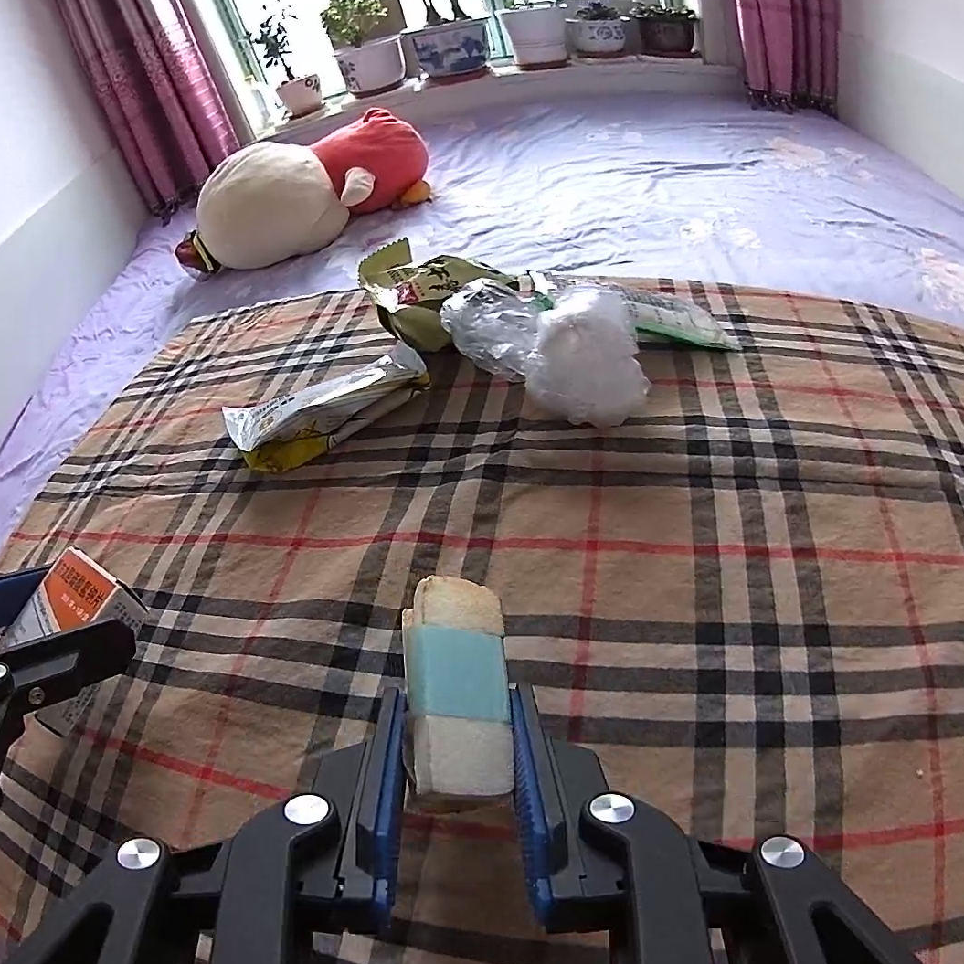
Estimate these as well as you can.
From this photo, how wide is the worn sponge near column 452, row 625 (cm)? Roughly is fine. 2 cm
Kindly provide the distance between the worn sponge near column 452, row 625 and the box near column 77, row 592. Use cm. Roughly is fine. 12 cm
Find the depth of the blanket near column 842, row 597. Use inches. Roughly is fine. 5 in
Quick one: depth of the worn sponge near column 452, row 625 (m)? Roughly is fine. 0.12 m
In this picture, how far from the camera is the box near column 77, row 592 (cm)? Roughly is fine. 15 cm
